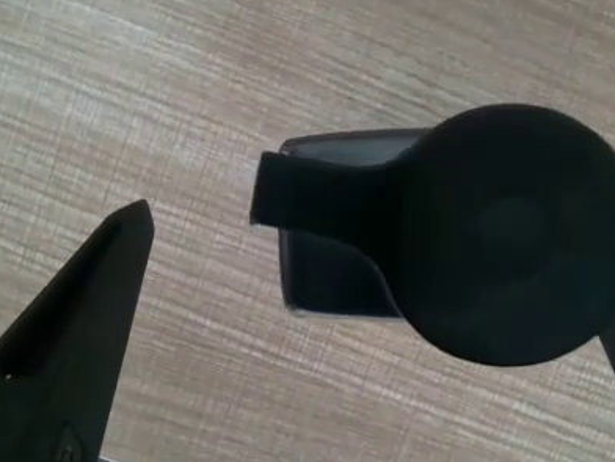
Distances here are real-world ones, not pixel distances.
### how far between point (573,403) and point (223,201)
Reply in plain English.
roughly 6.2 inches

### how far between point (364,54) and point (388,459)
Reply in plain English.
roughly 6.3 inches

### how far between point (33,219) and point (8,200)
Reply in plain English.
roughly 0.5 inches

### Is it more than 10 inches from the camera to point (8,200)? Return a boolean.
False

